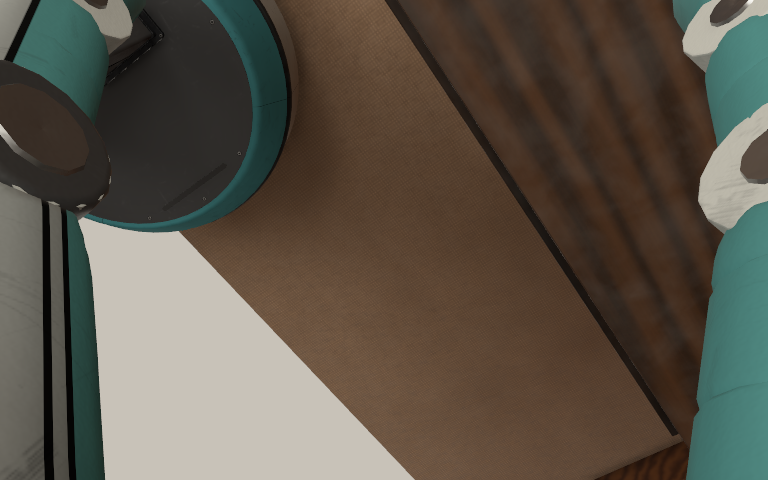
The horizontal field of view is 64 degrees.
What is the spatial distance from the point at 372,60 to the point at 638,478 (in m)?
1.425

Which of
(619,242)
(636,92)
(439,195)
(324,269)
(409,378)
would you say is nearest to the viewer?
(636,92)

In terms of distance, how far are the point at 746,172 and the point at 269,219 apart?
1494 mm

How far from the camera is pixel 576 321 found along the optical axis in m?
1.645

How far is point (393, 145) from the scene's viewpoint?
4.686ft

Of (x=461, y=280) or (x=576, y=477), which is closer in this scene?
(x=461, y=280)

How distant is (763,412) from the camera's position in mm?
46

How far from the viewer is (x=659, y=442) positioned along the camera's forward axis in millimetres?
1840

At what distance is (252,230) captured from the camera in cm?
153.6

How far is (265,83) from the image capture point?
1.130 meters

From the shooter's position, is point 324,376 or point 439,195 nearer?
point 439,195

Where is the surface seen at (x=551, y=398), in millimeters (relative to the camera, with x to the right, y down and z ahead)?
(478, 452, 1769)

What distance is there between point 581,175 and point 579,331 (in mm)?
1149

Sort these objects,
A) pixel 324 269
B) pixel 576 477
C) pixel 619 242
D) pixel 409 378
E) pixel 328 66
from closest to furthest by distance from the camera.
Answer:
pixel 619 242
pixel 328 66
pixel 324 269
pixel 409 378
pixel 576 477

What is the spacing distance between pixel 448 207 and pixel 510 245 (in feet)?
0.621

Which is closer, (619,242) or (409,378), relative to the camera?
(619,242)

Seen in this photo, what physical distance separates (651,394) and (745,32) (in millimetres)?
800

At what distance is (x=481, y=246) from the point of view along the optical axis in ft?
5.072

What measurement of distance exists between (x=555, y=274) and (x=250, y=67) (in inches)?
36.09

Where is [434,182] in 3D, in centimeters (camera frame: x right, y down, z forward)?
(12.0, -13.6, 146.9)

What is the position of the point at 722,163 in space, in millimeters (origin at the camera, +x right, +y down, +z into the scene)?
(36, -8, 66)

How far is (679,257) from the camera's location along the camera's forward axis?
64.3cm

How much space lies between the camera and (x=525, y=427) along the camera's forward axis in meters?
1.821
